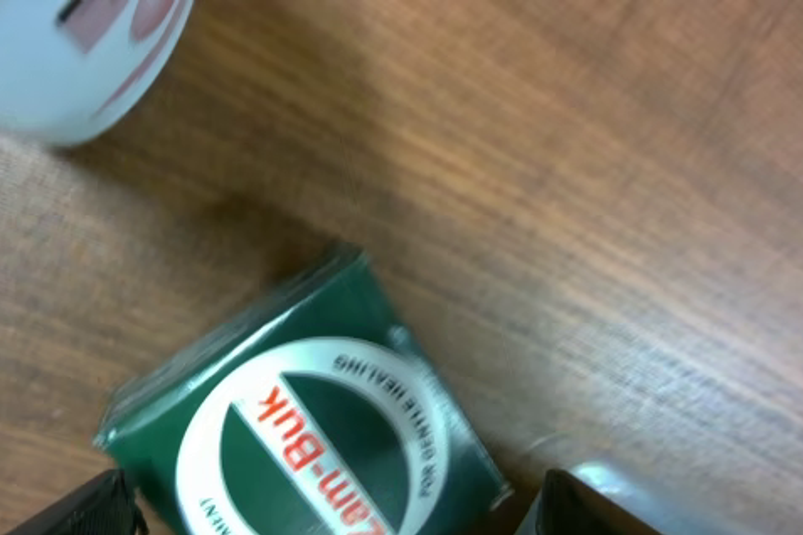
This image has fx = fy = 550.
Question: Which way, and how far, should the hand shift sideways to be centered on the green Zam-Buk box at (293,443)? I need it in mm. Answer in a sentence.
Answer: Laterally, the green Zam-Buk box lies away from the gripper tips by 8 millimetres to the left.

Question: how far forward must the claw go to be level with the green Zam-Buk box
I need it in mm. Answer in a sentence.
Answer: The along-axis distance from the fingertips to the green Zam-Buk box works out to 6 millimetres.

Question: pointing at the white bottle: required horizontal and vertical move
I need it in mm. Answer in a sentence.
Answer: The planar move that aligns the end effector with the white bottle is 37 millimetres to the left and 67 millimetres up.

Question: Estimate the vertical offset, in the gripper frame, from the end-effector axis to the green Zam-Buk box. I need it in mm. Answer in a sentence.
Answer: Aligning the fingers with the green Zam-Buk box, as seen in the wrist camera, takes a vertical move of 7 millimetres up.

